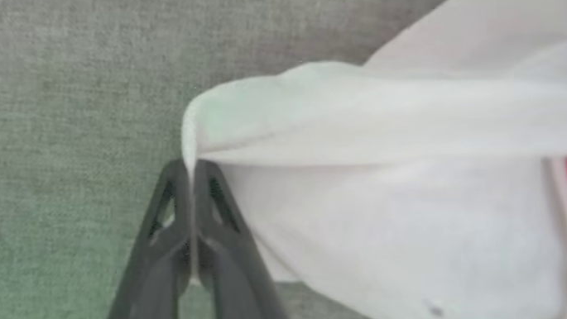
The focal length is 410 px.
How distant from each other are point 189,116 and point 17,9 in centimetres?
5.1

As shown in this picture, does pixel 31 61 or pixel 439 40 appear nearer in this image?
pixel 31 61

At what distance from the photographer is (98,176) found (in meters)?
0.095

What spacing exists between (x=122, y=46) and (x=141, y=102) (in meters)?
0.015

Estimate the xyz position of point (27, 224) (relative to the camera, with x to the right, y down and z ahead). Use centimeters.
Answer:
(-6.3, 1.7, 9.2)

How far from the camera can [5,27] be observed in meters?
0.085

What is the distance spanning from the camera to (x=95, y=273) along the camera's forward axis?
0.325 ft

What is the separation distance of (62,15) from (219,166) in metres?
0.054

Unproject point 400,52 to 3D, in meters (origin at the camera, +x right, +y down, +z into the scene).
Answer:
(0.029, -0.027, 0.109)

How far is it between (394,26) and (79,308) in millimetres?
110

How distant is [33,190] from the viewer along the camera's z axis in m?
0.091

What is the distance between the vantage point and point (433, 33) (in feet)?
0.361

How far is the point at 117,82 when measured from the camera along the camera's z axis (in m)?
0.094

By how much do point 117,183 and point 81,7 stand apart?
4.5cm

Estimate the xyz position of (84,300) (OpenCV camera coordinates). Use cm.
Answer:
(-5.0, 3.6, 10.0)

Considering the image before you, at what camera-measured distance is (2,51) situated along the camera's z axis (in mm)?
86

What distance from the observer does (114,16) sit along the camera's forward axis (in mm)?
92

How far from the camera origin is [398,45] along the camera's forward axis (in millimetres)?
110
